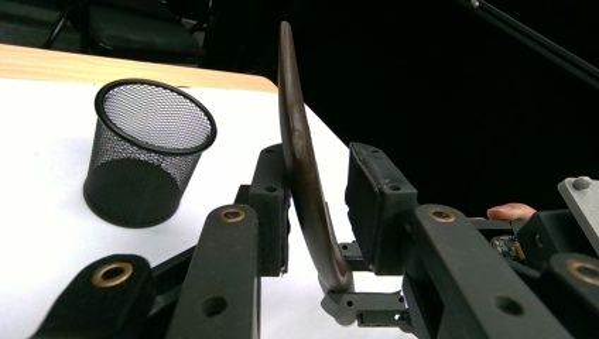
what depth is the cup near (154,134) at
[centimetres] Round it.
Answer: 29 cm
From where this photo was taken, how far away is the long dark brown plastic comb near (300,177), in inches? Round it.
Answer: 4 in
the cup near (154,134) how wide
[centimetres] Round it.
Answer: 8 cm
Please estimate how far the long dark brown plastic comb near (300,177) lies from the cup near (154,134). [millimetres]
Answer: 240 mm
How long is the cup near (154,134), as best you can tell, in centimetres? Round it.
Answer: 13 cm
